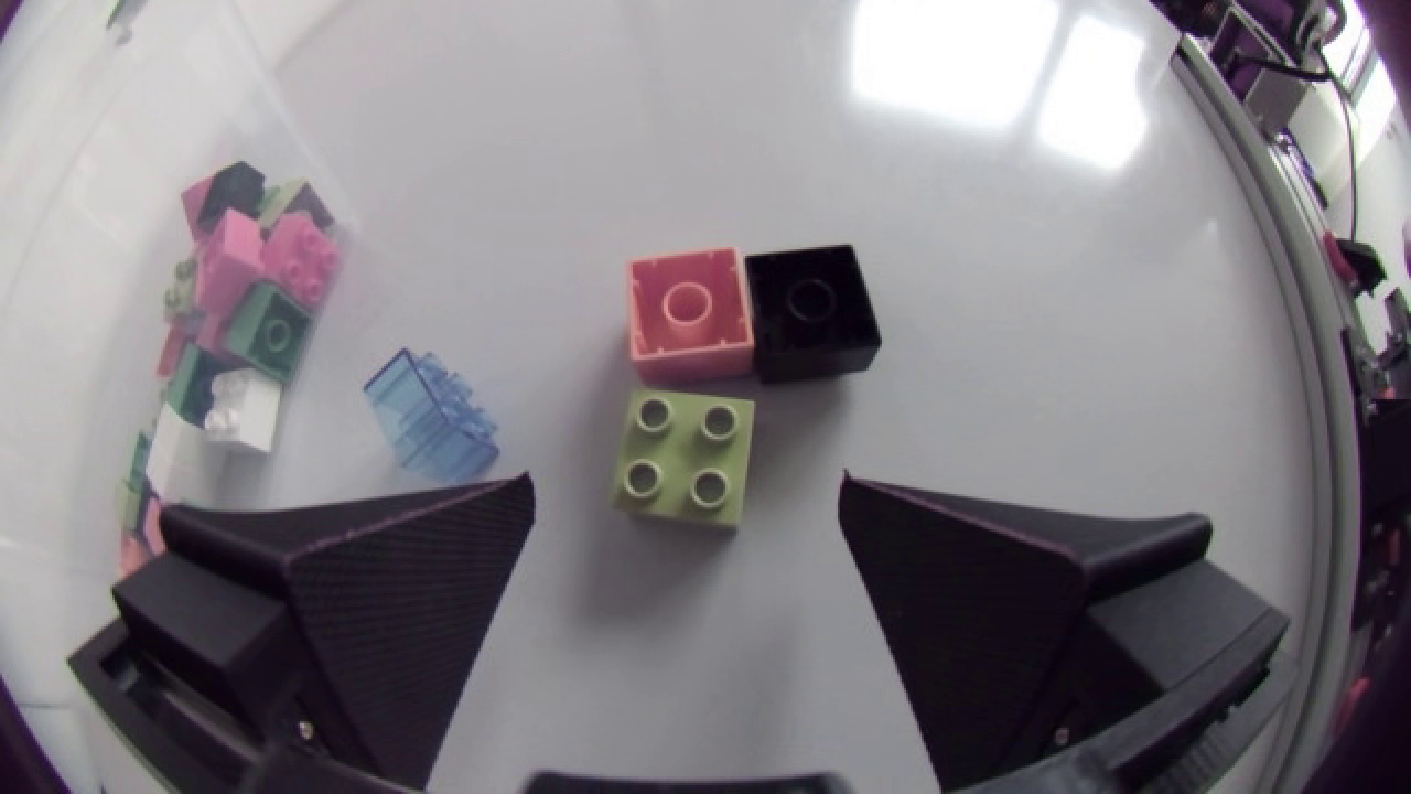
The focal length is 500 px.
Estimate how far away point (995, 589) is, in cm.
5.1
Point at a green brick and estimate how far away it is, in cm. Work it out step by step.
Location: (673, 448)
Opposite edges: (620, 448), (747, 465)
Size in pixels = √((747 - 620)² + (465 - 448)²) = 128 px
Actual size ≈ 3.1 cm
Depth = focal length · actual size / size in pixels = 500 · 3.1 / 128 = 12.1 cm
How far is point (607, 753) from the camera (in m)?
0.11
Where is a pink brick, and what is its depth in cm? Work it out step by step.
Location: (688, 305)
Opposite edges: (680, 253), (696, 380)
Size in pixels = √((696 - 680)² + (380 - 253)²) = 128 px
Actual size ≈ 3.6 cm
Depth = focal length · actual size / size in pixels = 500 · 3.6 / 128 = 14.1 cm
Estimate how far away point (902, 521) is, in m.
0.08
